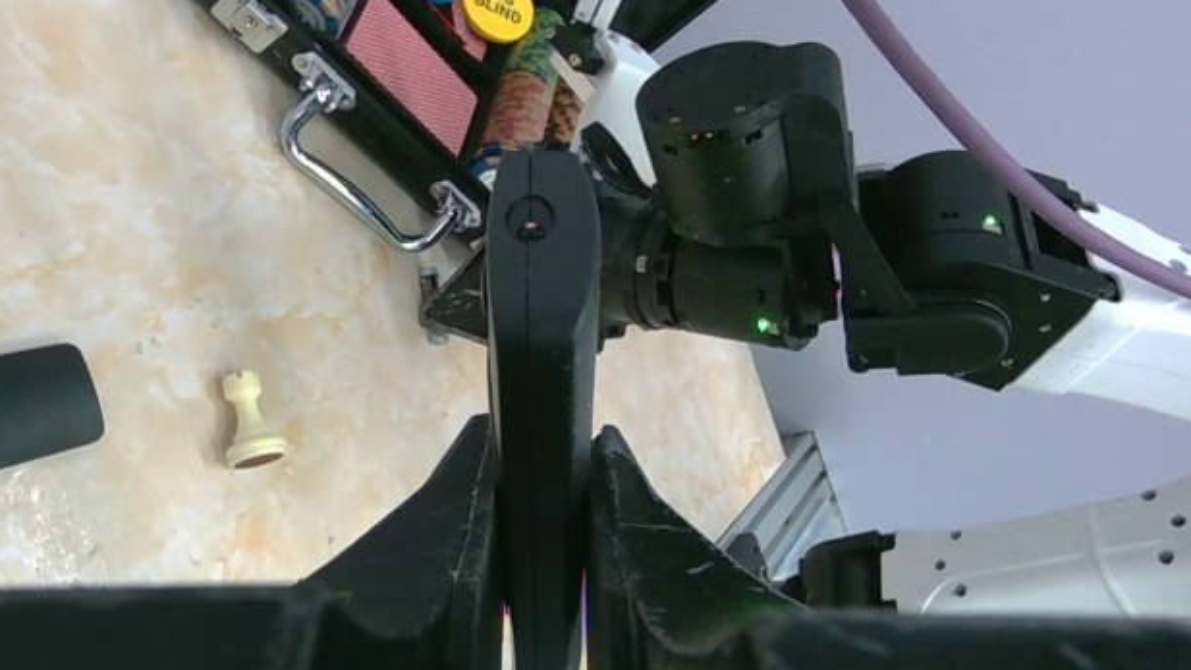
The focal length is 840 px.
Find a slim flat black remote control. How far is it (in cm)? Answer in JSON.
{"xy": [543, 307], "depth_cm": 9.8}
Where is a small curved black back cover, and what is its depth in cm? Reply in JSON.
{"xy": [0, 416], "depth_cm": 27.9}
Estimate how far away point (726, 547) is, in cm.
66.5
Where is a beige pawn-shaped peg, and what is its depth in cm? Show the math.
Location: (253, 419)
Opposite edges: (251, 372), (258, 466)
Size in the image = sqrt((258 - 251)**2 + (466 - 372)**2) = 94 px
Actual size ~ 3.9 cm
Distance = focal length * actual size / size in the image = 840 * 3.9 / 94 = 34.9 cm
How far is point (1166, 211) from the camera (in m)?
0.658
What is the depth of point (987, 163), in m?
0.290
